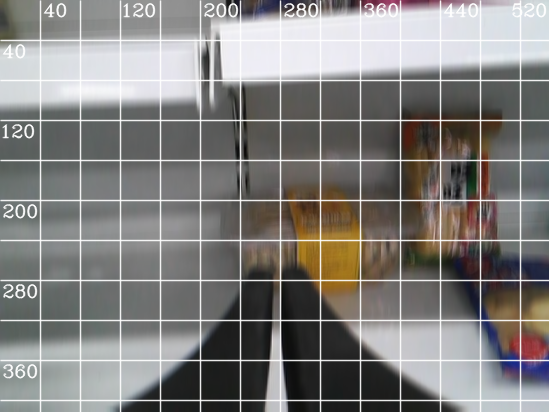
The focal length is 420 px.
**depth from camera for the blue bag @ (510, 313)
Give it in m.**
0.418

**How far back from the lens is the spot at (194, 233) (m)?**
0.641

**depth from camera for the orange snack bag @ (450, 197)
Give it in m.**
0.552

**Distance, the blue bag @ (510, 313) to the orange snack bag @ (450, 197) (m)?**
0.174

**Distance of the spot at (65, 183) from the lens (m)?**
0.607

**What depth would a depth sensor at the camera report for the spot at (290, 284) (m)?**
0.102

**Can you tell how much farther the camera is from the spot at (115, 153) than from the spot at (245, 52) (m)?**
0.388

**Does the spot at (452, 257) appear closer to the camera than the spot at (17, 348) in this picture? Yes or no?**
no

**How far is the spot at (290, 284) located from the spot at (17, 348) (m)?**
0.466

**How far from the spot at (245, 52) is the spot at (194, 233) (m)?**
0.466

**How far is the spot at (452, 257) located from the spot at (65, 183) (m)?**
0.539

